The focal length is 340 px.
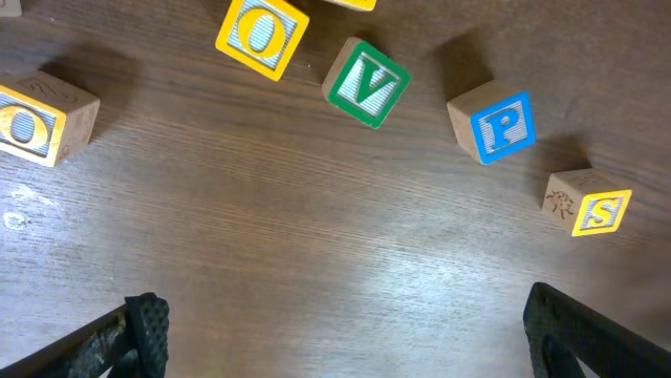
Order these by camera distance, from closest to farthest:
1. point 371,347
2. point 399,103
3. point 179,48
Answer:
point 179,48
point 399,103
point 371,347

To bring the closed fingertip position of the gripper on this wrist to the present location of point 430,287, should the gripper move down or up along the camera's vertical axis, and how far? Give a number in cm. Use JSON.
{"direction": "down", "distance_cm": 4.1}

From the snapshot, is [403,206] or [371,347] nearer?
[403,206]

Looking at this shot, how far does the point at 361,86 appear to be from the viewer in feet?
0.512

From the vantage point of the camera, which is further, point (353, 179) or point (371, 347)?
point (371, 347)

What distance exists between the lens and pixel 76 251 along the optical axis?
0.215m

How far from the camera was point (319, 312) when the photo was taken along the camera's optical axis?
10.27 inches

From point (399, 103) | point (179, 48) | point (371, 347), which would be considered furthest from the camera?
point (371, 347)

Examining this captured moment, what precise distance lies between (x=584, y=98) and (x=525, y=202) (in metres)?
0.073

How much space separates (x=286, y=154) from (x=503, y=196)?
0.147m

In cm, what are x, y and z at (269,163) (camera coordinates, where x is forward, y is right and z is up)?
(20.1, -3.9, 1.5)

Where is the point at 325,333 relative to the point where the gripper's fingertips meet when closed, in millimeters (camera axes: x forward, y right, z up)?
(178, -8, -82)

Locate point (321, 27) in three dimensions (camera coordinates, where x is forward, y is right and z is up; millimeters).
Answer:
(170, -7, 81)

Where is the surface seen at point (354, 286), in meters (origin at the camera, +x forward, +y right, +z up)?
(0.253, 0.014, -0.071)

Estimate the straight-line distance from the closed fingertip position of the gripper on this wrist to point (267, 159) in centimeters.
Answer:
12.3

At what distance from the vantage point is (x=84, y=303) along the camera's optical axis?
9.26 inches

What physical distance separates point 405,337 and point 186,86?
249 mm

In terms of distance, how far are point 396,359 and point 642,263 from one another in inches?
8.48

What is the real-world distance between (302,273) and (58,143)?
0.157 metres

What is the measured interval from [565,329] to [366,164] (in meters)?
0.144

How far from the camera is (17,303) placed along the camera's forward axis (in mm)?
229

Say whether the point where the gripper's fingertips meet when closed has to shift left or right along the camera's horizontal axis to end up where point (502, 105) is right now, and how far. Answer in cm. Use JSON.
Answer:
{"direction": "right", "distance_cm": 8.3}

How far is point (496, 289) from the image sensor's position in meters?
0.269

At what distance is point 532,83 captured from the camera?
7.66 inches

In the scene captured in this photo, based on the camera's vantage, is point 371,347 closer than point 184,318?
No

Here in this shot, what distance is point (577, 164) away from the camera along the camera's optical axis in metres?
0.222

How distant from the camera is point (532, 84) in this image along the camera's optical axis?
19.5 cm
